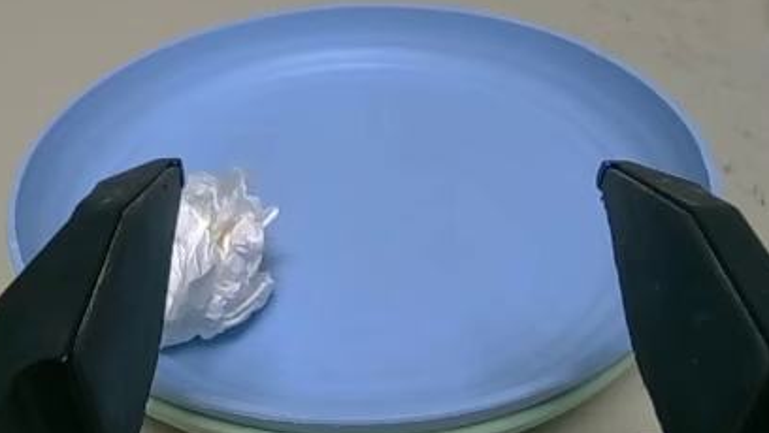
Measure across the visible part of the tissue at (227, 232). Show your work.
Real size ≈ 4.0 cm
Endpoints: (214, 338), (235, 170)
Size in pixels = √((235 − 214)² + (338 − 170)²) = 169 px
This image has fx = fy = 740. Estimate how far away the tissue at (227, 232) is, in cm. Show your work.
Depth = focal length × real size / size in pixels = 740 × 4.0 / 169 = 17.5 cm
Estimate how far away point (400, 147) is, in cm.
24.7
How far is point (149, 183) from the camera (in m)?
0.109
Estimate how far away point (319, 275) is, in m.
0.198
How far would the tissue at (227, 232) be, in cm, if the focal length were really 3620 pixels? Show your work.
Depth = focal length × real size / size in pixels = 3620 × 4.0 / 169 = 85.7 cm
